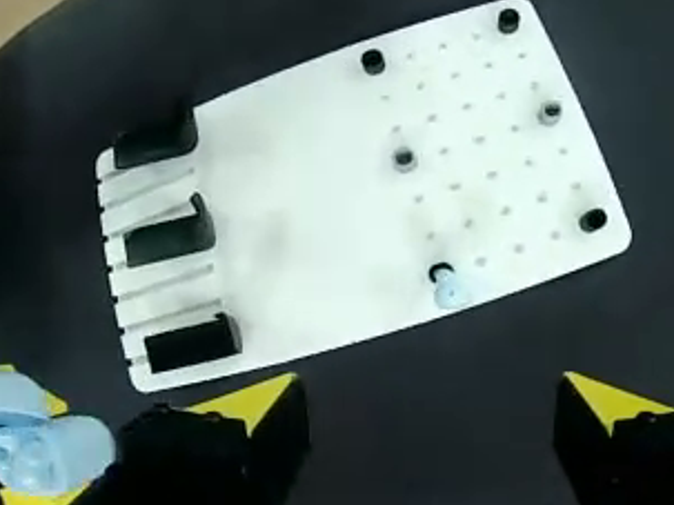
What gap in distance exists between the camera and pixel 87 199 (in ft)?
0.991

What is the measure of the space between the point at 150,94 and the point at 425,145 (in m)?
0.195

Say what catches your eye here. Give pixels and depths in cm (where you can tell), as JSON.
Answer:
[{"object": "board", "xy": [294, 187], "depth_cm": 25.2}, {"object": "case", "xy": [25, 439]}, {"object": "small pale earbud", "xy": [445, 288], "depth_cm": 19.6}]

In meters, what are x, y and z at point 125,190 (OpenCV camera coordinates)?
(-0.139, -0.037, 0.282)

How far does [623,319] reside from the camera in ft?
0.674

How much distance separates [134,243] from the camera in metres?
0.249

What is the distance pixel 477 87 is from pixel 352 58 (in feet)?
0.239

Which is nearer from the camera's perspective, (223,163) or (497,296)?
(497,296)

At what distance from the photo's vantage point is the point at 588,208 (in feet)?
0.692

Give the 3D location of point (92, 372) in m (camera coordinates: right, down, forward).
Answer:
(-0.174, 0.084, 0.289)

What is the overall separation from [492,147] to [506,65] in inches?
1.92

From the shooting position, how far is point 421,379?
0.758 feet

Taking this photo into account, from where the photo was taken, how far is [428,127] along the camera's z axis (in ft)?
0.775

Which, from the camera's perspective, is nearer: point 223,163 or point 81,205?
point 223,163

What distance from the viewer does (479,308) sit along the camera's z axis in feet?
0.741

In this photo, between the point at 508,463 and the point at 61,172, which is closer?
the point at 508,463

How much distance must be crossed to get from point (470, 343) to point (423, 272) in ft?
0.141

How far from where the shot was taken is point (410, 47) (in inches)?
9.57
